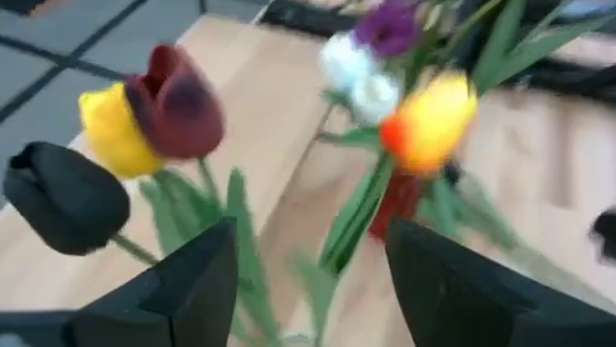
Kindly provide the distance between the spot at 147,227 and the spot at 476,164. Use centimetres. 42.2 cm.
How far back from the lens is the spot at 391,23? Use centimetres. 25.1 cm.
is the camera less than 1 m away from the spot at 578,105 Yes.
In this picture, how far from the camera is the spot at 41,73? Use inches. 75.2 in.
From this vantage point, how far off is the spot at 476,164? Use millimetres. 547 mm.
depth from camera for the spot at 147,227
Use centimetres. 30.6 cm.
